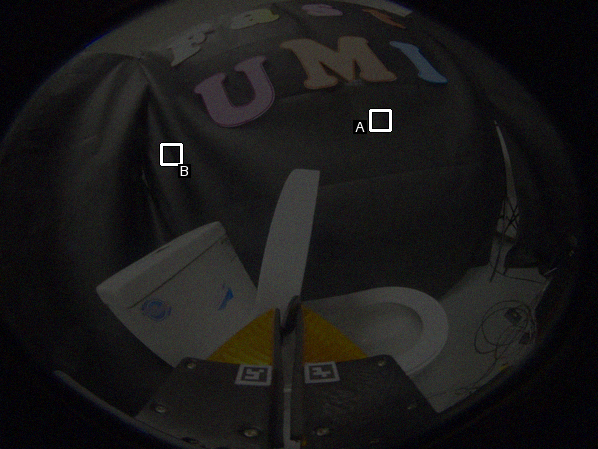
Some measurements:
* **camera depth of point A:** 0.519 metres
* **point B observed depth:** 0.591 metres
